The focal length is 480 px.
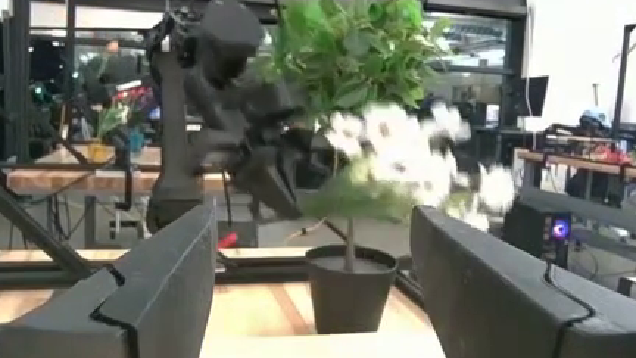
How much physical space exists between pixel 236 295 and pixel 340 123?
1.160ft

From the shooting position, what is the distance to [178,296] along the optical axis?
3.01 inches

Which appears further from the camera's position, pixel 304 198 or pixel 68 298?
pixel 304 198

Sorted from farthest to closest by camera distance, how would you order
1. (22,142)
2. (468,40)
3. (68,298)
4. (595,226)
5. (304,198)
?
(468,40), (595,226), (22,142), (304,198), (68,298)

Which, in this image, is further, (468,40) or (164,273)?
(468,40)

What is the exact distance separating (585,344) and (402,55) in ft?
1.619

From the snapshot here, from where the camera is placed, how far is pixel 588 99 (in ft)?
16.111

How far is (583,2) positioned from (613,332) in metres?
6.298

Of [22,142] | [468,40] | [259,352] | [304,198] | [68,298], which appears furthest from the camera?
[468,40]

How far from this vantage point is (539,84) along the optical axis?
4313 millimetres

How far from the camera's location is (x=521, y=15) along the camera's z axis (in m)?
5.560

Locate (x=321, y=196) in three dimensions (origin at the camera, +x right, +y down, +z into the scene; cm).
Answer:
(0.3, 1.7, 48.3)

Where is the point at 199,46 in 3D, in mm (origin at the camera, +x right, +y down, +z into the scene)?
(-122, -136, 477)

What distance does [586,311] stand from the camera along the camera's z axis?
0.215 ft

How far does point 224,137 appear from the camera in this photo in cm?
45.2

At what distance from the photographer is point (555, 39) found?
5445mm

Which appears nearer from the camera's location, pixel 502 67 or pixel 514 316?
pixel 514 316

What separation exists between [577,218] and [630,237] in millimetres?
337

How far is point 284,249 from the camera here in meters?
0.918

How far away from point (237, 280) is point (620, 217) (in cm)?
335.4

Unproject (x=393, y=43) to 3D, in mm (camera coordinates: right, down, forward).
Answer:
(81, -147, 519)

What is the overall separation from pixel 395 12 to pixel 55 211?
5.121 feet

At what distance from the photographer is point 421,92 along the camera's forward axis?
1.804 ft
